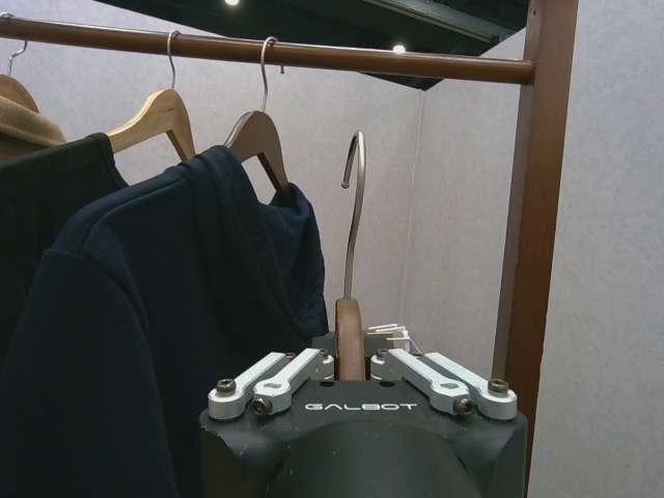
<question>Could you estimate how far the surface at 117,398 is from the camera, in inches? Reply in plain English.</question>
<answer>I'd say 8.8 inches.</answer>
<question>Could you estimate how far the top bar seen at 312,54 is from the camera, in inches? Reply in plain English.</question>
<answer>I'd say 17.5 inches.</answer>
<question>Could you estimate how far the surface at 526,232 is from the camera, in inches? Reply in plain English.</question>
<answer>I'd say 15.7 inches.</answer>
